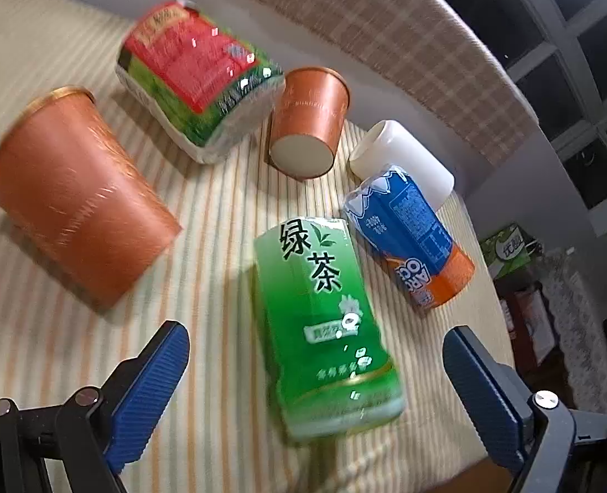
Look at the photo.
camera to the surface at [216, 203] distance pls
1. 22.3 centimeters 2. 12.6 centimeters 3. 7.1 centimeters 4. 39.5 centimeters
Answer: 1.
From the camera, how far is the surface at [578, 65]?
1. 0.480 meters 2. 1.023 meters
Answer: 2.
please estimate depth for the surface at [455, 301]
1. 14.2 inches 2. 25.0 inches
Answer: 1.
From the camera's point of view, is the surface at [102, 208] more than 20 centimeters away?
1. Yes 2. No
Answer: 2.
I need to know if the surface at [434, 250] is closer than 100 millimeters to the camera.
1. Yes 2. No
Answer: 2.
